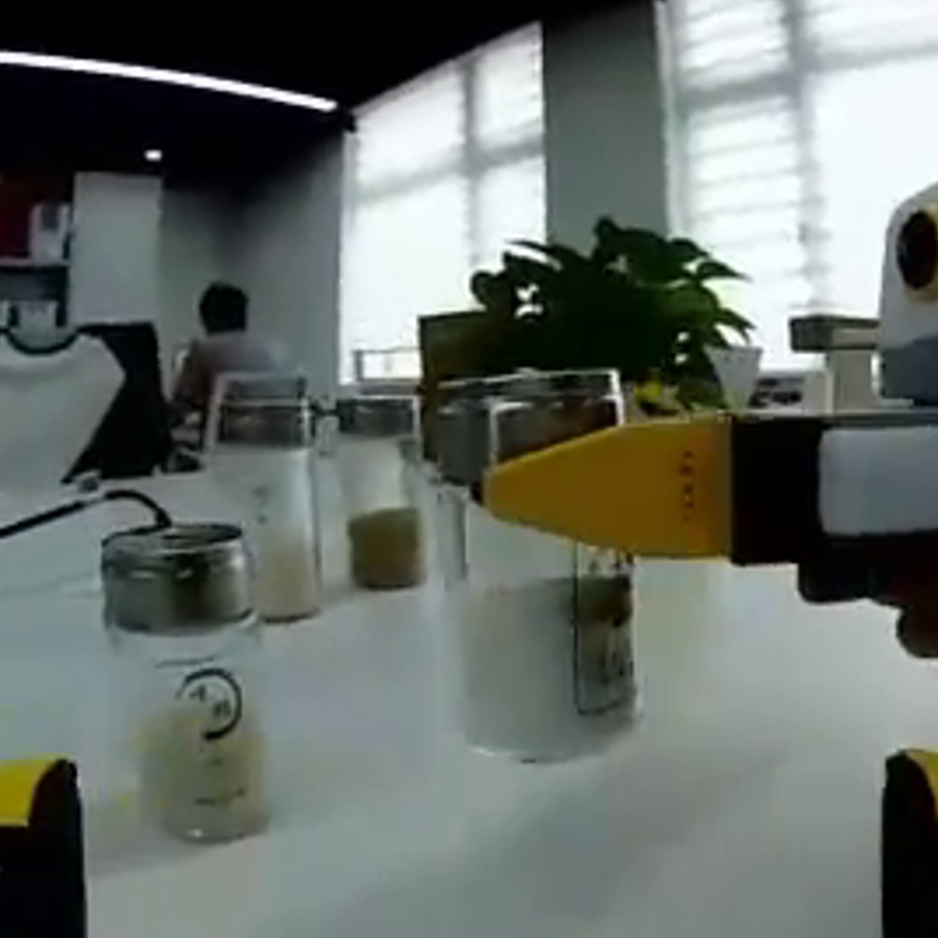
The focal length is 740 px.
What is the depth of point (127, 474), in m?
1.041
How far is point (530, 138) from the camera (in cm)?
326.9
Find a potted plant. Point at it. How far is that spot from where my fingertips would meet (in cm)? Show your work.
Where the fingertips would meet: at (473, 729), depth ≈ 12.4 cm
Potted plant: at (631, 309), depth ≈ 94.4 cm
Ahead = object depth - fingertip depth = 94.4 - 12.4 = 82.0 cm
Right of the fingertips ≈ 19.2 cm
Down from the fingertips ≈ -22.9 cm
Total distance = √(ahead² + right² + down²) = √(82.0² + 19.2² + (-22.9)²) = 87.3 cm
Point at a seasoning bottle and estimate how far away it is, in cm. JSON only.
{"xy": [173, 582], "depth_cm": 17.8}
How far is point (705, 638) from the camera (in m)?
0.356
